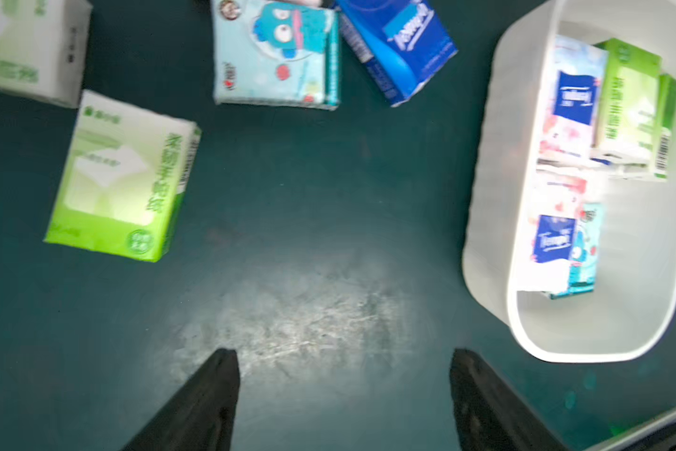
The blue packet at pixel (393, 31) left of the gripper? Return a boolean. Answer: false
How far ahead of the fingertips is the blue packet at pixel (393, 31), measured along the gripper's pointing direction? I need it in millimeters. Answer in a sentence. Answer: The blue packet at pixel (393, 31) lies ahead of the gripper tips, along the gripper axis, by 157 mm.
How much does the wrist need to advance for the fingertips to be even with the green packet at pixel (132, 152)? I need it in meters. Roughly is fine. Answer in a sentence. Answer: Along the tool axis, the green packet at pixel (132, 152) sits beyond the tool tip by 0.09 m.
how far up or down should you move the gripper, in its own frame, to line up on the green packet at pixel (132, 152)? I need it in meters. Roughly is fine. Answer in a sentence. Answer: For the arm to point straight at the green packet at pixel (132, 152), its up/down shift in the gripper's own frame is 0.03 m up.
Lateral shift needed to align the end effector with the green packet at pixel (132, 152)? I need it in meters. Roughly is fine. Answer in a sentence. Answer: With respect to the gripper tips, the lateral displacement of the green packet at pixel (132, 152) is 0.11 m left.
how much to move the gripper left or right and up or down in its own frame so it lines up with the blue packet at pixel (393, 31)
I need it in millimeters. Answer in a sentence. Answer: In the end effector's frame, pointing the fingers straight at the blue packet at pixel (393, 31) calls for a shift of 29 mm right and 82 mm up.
